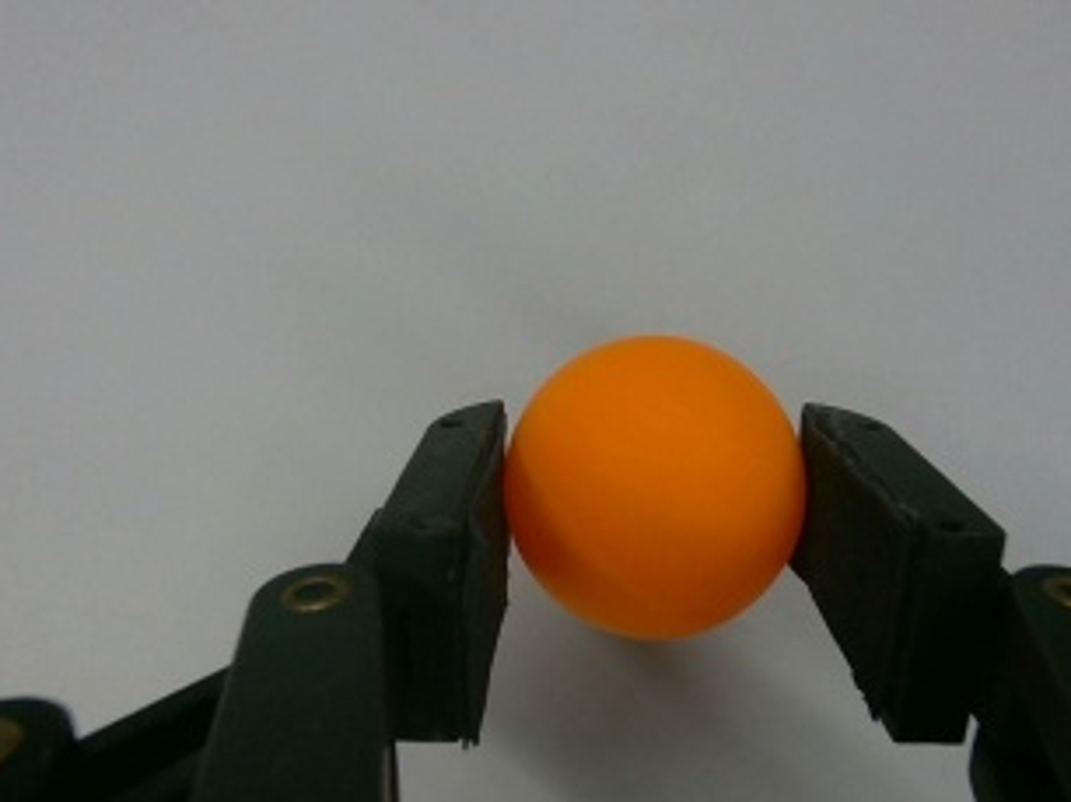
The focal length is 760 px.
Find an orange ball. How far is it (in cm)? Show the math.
Position in the image: (656, 460)
Edge pixels: (549, 381), (762, 594)
Apparent span = √((762 − 549)² + (594 − 381)²) = 301 px
Real span ≈ 3.5 cm
Distance from the camera = focal length × real span ÷ apparent span = 760 × 3.5 ÷ 301 = 8.8 cm
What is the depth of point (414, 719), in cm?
7.4
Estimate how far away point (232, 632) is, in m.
0.137
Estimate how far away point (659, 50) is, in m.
0.203
